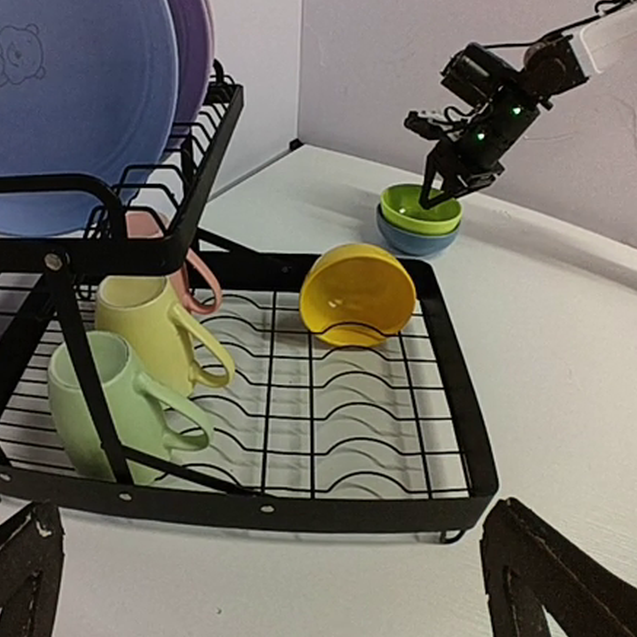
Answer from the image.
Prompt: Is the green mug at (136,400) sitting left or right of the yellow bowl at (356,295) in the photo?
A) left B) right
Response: A

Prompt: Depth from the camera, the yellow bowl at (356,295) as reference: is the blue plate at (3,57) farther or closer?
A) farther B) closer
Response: B

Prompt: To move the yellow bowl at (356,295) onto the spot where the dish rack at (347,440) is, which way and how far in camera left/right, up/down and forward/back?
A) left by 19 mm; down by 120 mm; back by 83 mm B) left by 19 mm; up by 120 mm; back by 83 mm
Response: A

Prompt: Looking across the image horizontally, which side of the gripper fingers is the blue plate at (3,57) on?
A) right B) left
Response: B

